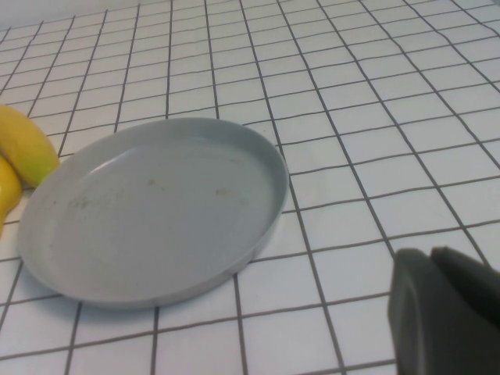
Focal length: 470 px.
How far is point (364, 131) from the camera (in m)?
0.390
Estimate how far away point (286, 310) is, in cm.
27.0
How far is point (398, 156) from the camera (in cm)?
36.0
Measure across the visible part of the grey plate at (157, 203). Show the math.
Physical size ≈ 18.6 cm
Edge pixels: (20, 256), (288, 173)
Size in pixels = sqrt((288 - 20)^2 + (256 - 173)^2) = 281 px
